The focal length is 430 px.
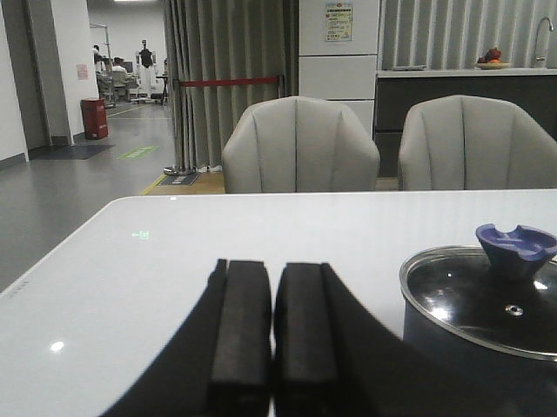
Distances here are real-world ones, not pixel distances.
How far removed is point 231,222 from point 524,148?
997 mm

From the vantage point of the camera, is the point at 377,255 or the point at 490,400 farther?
the point at 377,255

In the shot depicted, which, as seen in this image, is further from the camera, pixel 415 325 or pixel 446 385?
pixel 415 325

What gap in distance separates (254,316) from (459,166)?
1401 millimetres

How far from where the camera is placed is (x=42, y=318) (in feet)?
1.56

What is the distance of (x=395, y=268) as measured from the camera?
581mm

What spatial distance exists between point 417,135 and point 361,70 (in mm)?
1969

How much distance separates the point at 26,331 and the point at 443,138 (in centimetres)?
122.9

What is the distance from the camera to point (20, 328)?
45.9cm

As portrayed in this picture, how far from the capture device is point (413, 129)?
131.0 cm

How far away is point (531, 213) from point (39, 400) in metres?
0.79

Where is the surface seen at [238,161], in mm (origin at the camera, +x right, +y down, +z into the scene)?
(-122, -85, 1292)

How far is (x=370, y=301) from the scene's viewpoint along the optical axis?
1.651 feet

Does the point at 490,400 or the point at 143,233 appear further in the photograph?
the point at 143,233

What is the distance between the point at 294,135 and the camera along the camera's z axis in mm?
1398

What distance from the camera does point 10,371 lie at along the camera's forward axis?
1.307ft

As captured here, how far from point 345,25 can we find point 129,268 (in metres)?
2.86

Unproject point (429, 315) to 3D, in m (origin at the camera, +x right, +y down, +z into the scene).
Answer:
(0.111, 0.094, 0.318)

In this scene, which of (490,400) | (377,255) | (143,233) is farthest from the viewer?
(143,233)

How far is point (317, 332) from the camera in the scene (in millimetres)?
89

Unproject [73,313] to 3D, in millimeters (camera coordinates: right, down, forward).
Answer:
(-232, 140, 485)

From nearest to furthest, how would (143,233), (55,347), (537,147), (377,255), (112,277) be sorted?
(55,347) < (112,277) < (377,255) < (143,233) < (537,147)

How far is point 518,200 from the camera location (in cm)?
85.2
